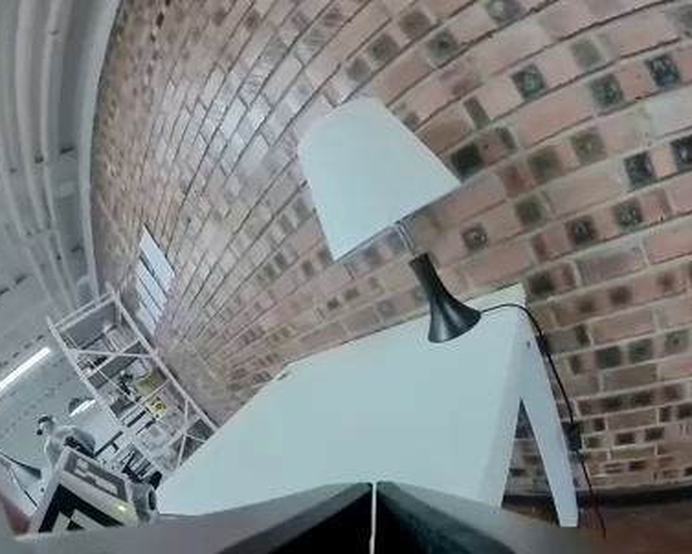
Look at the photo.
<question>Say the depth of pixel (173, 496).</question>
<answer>45.5 cm.</answer>
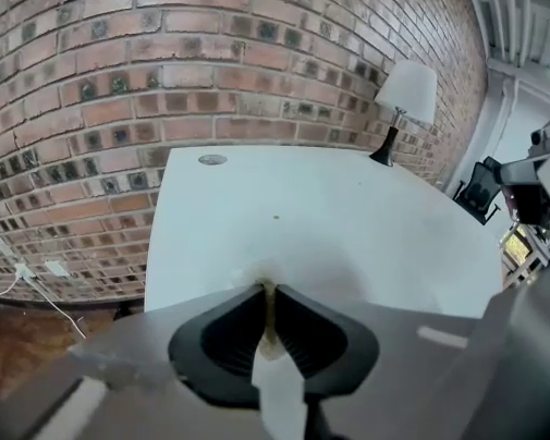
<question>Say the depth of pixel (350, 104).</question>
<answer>45.1 cm.</answer>
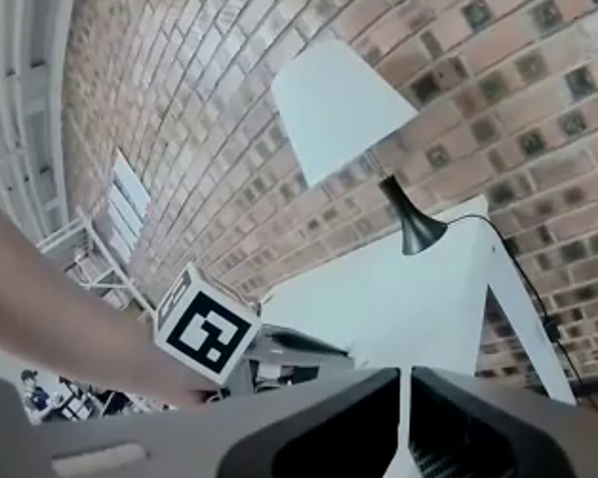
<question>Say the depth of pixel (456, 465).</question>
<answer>6.7 cm.</answer>
